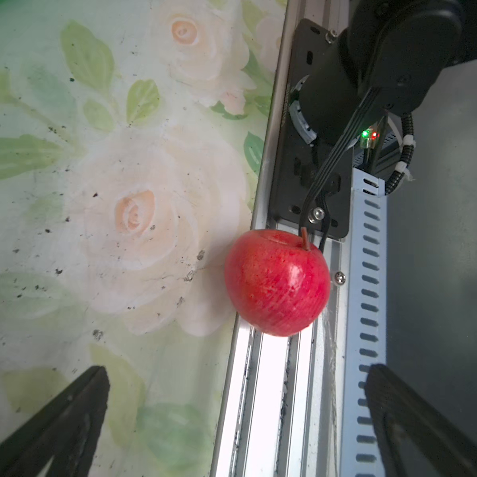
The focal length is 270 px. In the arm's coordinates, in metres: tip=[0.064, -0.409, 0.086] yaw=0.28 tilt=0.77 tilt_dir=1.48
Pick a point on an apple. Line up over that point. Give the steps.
Apple: pixel (276, 267)
Where the gripper would land: (198, 345)
Offset right in the picture ≈ 0.033 m
Offset up in the picture ≈ 0.043 m
Picture right, in the arm's axes = (cos(yaw), sin(yaw)) = (cos(0.28), sin(0.28)) = (0.961, 0.276)
Picture up, in the arm's axes = (-sin(yaw), cos(yaw)) = (-0.276, 0.961)
Move = offset right * picture right + offset up * picture up = 0.033 * (0.961, 0.276) + 0.043 * (-0.276, 0.961) = (0.020, 0.050) m
Goal = tip + move = (0.064, -0.409) + (0.020, 0.050) = (0.084, -0.359) m
Distance to move = sqrt(0.020^2 + 0.050^2) = 0.054 m
Lined up before the move (within 0.02 m)? 0.054 >= 0.02, so no
